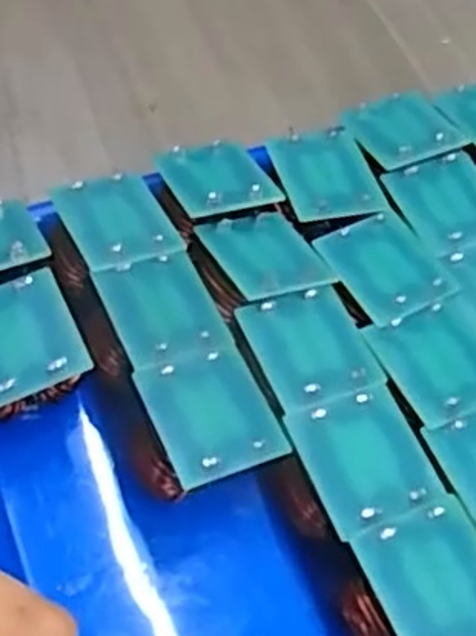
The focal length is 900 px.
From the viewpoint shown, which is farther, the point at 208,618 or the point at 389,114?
the point at 389,114

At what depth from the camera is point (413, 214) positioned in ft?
1.36

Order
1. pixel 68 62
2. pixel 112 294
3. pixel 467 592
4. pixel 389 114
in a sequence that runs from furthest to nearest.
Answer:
pixel 68 62 > pixel 389 114 > pixel 112 294 > pixel 467 592

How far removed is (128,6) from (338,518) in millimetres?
334

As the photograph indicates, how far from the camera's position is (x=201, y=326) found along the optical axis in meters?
0.36

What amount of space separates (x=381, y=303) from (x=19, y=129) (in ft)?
0.68

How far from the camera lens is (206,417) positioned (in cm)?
34.4

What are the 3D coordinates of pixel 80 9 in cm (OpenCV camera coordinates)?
(-9.4, -18.4, 51.7)

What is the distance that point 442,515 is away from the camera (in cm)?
34.0

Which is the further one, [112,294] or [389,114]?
[389,114]

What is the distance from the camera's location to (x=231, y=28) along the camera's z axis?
0.53 metres

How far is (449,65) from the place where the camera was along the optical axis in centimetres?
55.1

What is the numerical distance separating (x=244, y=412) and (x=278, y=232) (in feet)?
0.29

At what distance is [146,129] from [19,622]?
1.128 feet

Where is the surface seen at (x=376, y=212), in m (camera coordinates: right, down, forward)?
(0.062, -0.048, 0.410)

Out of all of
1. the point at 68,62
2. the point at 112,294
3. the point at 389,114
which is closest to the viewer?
the point at 112,294

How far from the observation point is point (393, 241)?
1.323 feet

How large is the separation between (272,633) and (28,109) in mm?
275

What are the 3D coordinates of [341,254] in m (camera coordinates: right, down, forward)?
(0.044, -0.028, 0.394)

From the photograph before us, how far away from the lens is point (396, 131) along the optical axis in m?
0.44

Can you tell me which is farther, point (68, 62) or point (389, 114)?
point (68, 62)

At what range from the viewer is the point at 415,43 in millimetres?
548

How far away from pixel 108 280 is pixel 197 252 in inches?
1.68
